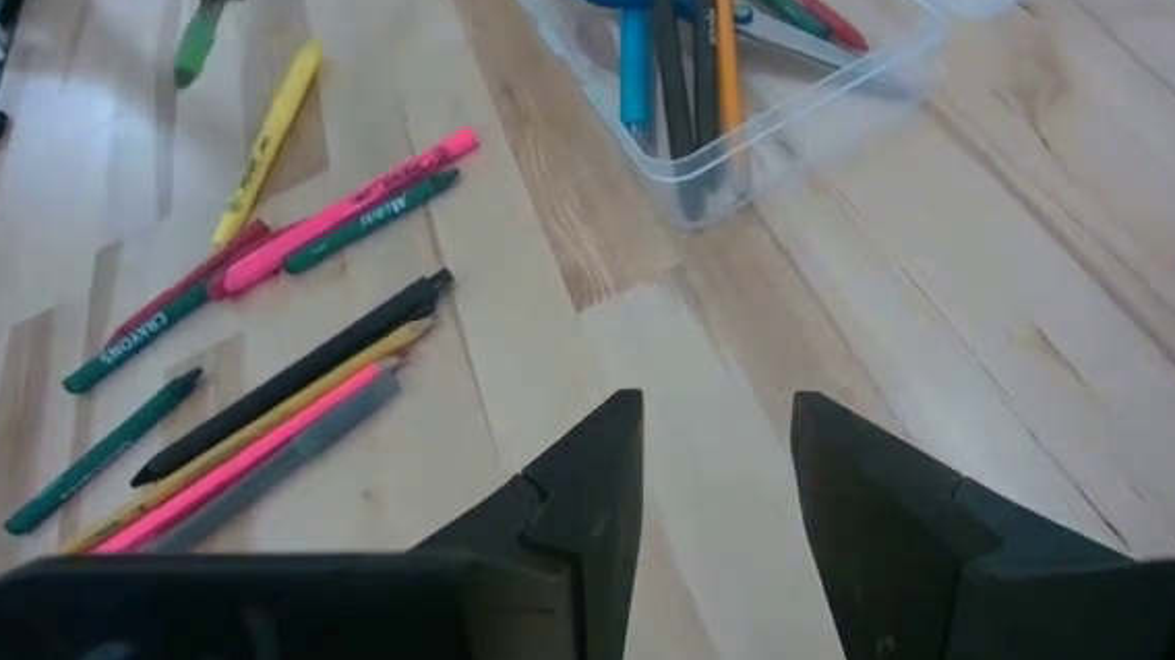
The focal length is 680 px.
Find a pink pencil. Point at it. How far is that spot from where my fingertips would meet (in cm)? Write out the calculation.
Where the fingertips would meet: pixel (722, 417), depth ≈ 10.9 cm
Pink pencil: pixel (261, 263), depth ≈ 30.0 cm
Ahead = object depth - fingertip depth = 30.0 - 10.9 = 19.1 cm
Right of the fingertips ≈ -18.8 cm
Down from the fingertips ≈ -3.6 cm
Total distance = sqrt(ahead^2 + right^2 + down^2) = sqrt(19.1^2 + (-18.8)^2 + (-3.6)^2) = 27.0 cm
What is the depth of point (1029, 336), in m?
0.21
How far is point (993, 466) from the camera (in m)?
0.19
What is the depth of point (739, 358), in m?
0.23
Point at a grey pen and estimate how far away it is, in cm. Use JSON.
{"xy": [183, 536], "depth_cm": 24.5}
